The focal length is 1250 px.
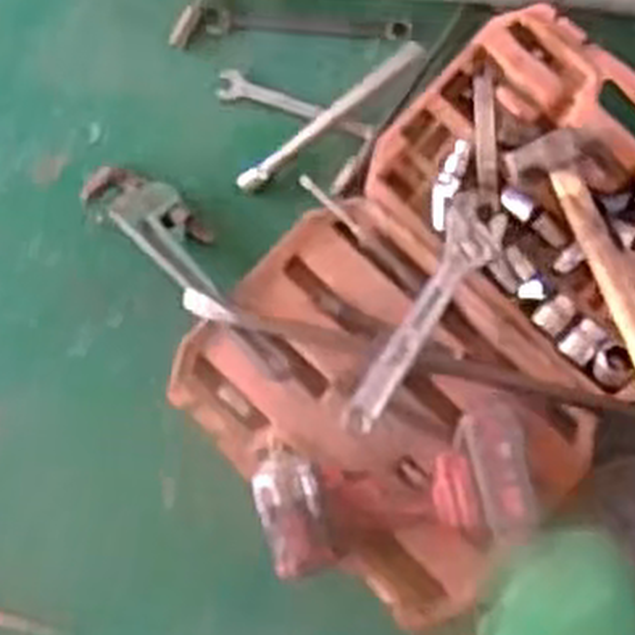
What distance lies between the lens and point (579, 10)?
1.362 m

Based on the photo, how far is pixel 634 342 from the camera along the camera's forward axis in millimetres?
1223

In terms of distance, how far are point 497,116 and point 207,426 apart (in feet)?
1.440

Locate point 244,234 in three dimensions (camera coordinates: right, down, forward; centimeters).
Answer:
(-7.7, -8.8, 133.3)

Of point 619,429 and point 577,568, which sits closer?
point 577,568

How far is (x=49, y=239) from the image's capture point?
1365mm

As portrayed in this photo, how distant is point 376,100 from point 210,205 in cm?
21.0

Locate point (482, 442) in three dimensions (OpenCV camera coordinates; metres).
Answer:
(0.160, 0.121, 1.214)

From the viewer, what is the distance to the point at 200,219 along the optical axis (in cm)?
133.7

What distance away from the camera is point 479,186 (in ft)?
4.228

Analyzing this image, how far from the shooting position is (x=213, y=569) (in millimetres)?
1298

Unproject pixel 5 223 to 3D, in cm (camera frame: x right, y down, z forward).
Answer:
(-33.3, -10.2, 137.2)

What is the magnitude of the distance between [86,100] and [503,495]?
0.623m

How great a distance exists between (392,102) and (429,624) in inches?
21.31

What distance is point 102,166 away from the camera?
4.423 feet

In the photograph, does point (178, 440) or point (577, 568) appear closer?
point (577, 568)

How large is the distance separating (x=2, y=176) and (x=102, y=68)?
0.526 ft

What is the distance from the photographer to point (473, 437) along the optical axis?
1215 mm

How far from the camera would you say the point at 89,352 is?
1345mm

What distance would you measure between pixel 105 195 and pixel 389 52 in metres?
0.340

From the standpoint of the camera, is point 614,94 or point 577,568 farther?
point 614,94
